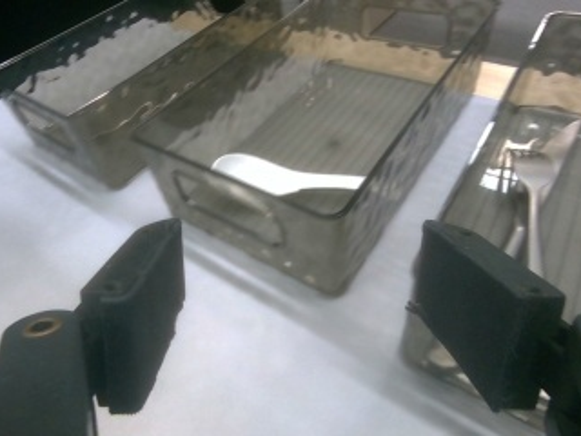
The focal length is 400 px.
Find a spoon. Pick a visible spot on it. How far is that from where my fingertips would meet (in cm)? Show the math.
Where the fingertips would meet: pixel (295, 241), depth ≈ 11.2 cm
Spoon: pixel (280, 177), depth ≈ 29.4 cm
Forward = object depth - fingertip depth = 29.4 - 11.2 = 18.2 cm
Right of the fingertips ≈ 0.3 cm
Down from the fingertips ≈ -3.7 cm
Straight-line distance = sqrt(forward^2 + right^2 + down^2) = sqrt(18.2^2 + 0.3^2 + (-3.7)^2) = 18.6 cm
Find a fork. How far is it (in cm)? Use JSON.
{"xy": [532, 215], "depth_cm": 25.4}
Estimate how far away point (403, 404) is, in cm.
19.7
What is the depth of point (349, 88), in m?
0.38
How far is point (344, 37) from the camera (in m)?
0.40
